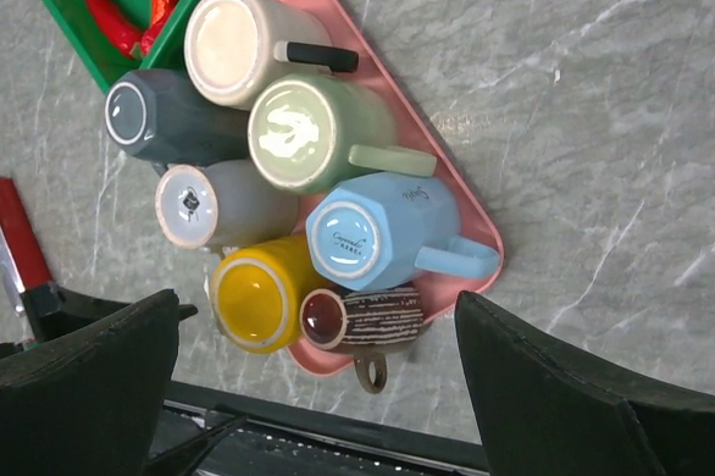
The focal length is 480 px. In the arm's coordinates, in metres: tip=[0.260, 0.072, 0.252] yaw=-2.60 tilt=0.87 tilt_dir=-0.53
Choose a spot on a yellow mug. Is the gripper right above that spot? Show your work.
Yellow mug: at (260, 284)
Going straight down, the gripper lands at: (490, 228)
Offset right in the image: about -0.148 m
Offset up in the image: about -0.042 m
Image right, in the arm's axes = (cos(yaw), sin(yaw)) = (cos(-2.60), sin(-2.60)) = (-0.857, -0.516)
Image up, in the arm's axes = (-sin(yaw), cos(yaw)) = (0.516, -0.857)
Move = offset right * image right + offset up * image up = -0.148 * (-0.857, -0.516) + (-0.042) * (0.516, -0.857) = (0.105, 0.112) m
Goal = tip + move = (0.260, 0.072) + (0.105, 0.112) = (0.365, 0.184) m
Distance to move = sqrt(0.105^2 + 0.112^2) = 0.154 m
Lined up (within 0.02 m)? 0.154 >= 0.02, so no
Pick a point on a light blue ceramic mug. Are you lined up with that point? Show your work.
Light blue ceramic mug: at (386, 227)
Going straight down, the gripper lands at: (490, 228)
Offset right in the image: about -0.036 m
Offset up in the image: about 0.009 m
Image right, in the arm's axes = (cos(yaw), sin(yaw)) = (cos(-2.60), sin(-2.60)) = (-0.857, -0.516)
Image up, in the arm's axes = (-sin(yaw), cos(yaw)) = (0.516, -0.857)
Move = offset right * image right + offset up * image up = -0.036 * (-0.857, -0.516) + 0.009 * (0.516, -0.857) = (0.035, 0.011) m
Goal = tip + move = (0.260, 0.072) + (0.035, 0.011) = (0.295, 0.083) m
Distance to move = sqrt(0.035^2 + 0.011^2) = 0.037 m
Lined up (within 0.02 m)? 0.037 >= 0.02, so no
